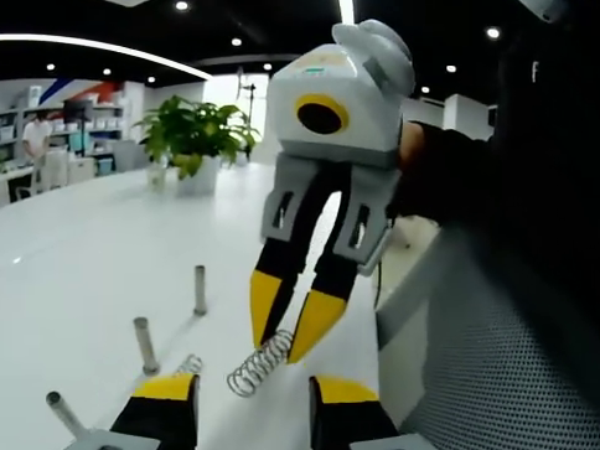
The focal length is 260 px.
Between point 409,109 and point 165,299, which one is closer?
point 165,299

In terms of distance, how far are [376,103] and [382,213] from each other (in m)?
0.063

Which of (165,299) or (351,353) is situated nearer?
(351,353)

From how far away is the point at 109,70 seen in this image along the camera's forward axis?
11.837ft

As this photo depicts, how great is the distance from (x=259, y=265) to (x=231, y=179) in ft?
3.565

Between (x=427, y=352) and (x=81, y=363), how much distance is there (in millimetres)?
327

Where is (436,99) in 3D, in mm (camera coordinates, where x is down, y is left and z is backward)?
(-2480, -2739, -4228)

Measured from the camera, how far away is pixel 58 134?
269.3cm

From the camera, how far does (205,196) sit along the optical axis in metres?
0.796

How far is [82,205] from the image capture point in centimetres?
58.5

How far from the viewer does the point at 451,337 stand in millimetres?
193

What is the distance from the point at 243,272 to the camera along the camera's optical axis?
369mm

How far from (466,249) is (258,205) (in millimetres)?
615

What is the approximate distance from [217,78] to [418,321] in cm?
616.9

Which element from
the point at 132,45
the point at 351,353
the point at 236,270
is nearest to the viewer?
the point at 351,353

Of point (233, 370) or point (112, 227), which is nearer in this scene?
point (233, 370)

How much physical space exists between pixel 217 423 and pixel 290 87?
0.220 metres

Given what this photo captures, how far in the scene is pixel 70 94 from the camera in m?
2.979

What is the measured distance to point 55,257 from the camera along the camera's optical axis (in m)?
0.297

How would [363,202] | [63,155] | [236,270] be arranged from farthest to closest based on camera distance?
[63,155]
[236,270]
[363,202]

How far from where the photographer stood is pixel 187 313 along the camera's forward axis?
0.258 metres

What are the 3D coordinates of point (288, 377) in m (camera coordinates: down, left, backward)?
(0.132, 0.007, -0.202)

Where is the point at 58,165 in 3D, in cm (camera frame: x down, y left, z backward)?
(-67.3, 225.5, -168.4)
